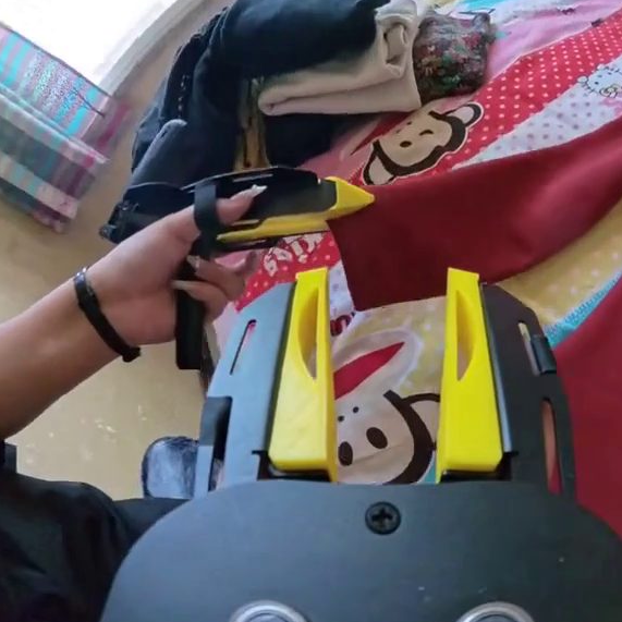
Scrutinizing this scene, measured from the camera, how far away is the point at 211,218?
20.1cm

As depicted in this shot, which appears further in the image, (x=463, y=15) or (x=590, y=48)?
(x=463, y=15)

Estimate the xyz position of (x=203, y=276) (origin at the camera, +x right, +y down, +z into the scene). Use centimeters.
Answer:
(-8.2, -2.5, 22.6)

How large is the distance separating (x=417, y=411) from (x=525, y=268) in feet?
0.509

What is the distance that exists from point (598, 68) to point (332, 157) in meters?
0.396

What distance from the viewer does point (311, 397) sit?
77 millimetres

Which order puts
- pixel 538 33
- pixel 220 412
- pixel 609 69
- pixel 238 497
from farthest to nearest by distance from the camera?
pixel 538 33
pixel 609 69
pixel 220 412
pixel 238 497

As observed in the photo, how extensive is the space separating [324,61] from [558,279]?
39.3 cm

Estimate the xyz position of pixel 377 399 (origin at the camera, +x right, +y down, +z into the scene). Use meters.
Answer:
(0.058, 0.081, 0.267)

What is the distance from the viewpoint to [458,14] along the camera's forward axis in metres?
0.283

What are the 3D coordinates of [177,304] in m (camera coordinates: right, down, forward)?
(-0.104, -0.003, 0.228)

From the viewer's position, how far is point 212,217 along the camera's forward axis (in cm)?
20.1

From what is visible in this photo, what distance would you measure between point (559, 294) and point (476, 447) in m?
0.217

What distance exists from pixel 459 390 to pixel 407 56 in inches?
16.93

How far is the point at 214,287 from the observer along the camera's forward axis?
231 millimetres

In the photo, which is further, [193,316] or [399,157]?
[399,157]

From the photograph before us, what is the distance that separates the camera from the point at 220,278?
23.2cm

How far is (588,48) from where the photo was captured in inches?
7.30

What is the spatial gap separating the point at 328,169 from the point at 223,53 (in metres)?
0.231

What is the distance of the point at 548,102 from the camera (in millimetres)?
220

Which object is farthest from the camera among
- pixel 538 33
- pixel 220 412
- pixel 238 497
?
pixel 538 33

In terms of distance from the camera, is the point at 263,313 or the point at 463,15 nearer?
the point at 263,313

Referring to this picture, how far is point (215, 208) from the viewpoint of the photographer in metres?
0.200
